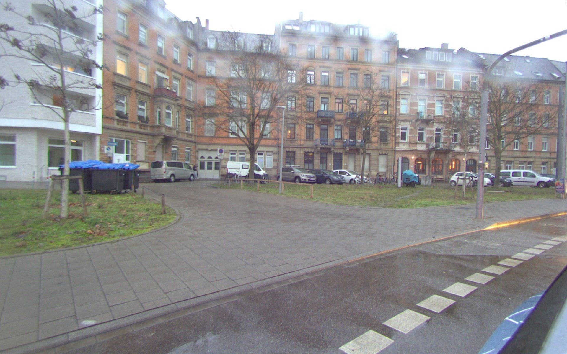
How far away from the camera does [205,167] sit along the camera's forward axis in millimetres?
37337

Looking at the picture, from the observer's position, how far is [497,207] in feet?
40.9

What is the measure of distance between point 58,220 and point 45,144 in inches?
783

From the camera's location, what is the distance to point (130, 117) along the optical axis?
27.4 metres

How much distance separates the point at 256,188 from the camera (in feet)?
61.9

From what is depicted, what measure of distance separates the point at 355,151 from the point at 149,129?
2519 cm

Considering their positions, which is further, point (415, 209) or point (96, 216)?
point (415, 209)

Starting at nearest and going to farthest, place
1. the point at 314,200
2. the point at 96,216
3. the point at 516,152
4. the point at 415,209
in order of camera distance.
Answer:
the point at 96,216
the point at 415,209
the point at 314,200
the point at 516,152

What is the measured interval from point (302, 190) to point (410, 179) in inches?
428

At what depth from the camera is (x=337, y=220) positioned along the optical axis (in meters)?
8.36

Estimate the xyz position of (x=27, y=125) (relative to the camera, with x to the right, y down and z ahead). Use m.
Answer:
(-17.87, -3.30, 20.82)

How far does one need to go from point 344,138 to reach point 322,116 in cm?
411

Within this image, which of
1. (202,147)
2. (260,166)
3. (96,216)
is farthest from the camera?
(202,147)

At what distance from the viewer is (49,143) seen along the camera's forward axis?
26.5m

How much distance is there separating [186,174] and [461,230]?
25460 millimetres

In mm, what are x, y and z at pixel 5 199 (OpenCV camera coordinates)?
(-9986, 907, 10664)

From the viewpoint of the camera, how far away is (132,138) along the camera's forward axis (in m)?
27.7

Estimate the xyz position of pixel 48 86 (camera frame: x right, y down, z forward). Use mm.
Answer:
(-5065, -1843, 6415)

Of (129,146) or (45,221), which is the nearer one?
(45,221)

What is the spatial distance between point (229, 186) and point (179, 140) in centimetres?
1555

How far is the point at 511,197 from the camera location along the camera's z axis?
58.0ft

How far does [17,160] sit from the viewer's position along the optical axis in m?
21.3

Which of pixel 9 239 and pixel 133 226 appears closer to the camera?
pixel 9 239
